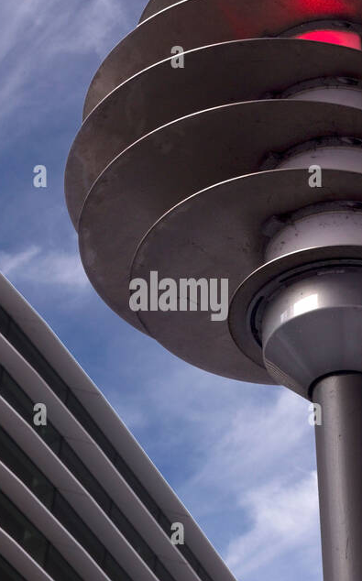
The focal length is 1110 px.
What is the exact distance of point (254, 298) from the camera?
219 inches

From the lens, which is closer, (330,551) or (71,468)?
(330,551)

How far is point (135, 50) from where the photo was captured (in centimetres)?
644

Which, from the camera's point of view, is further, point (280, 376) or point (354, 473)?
point (280, 376)

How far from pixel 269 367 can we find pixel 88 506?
823 inches

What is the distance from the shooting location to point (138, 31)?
6.38 m

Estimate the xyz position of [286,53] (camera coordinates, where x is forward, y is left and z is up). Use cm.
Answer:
(580, -54, 122)

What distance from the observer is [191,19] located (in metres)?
6.21

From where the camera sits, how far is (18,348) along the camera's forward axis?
2588cm

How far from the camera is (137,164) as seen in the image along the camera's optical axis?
5.92 m

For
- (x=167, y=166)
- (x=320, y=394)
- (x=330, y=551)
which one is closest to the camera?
(x=330, y=551)

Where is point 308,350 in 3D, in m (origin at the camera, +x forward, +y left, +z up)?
(5.03, -0.57, -0.27)

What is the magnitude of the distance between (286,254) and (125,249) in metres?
1.32

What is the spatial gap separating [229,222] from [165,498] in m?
24.9

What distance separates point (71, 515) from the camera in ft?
83.6

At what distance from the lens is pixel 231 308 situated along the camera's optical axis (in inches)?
224

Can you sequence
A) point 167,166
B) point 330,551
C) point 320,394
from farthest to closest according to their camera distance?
point 167,166
point 320,394
point 330,551

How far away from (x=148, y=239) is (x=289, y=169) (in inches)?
35.5

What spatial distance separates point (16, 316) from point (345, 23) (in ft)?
66.7

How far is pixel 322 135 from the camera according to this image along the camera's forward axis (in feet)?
18.6

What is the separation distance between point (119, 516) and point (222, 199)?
23143 millimetres

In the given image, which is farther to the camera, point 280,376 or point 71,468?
point 71,468

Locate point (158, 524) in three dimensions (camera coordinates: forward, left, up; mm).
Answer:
(28606, 592, -6055)
